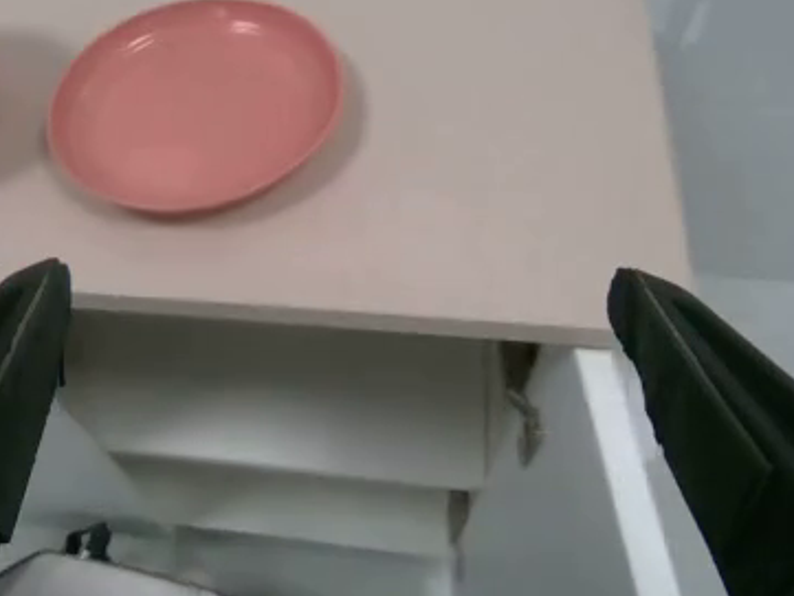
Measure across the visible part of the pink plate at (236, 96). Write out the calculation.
Actual size ≈ 17.2 cm
Opposite edges: (50, 134), (339, 76)
Size in pixels = √((339 − 50)² + (134 − 76)²) = 295 px
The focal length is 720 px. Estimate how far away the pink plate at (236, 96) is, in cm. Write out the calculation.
Distance = focal length × actual size ÷ size in pixels = 720 × 17.2 ÷ 295 = 42.0 cm
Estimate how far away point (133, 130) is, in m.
0.434
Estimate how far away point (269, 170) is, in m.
0.400
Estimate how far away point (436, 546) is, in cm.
94.9
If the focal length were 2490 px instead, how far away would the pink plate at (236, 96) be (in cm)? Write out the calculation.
Distance = focal length × actual size ÷ size in pixels = 2490 × 17.2 ÷ 295 = 145.2 cm
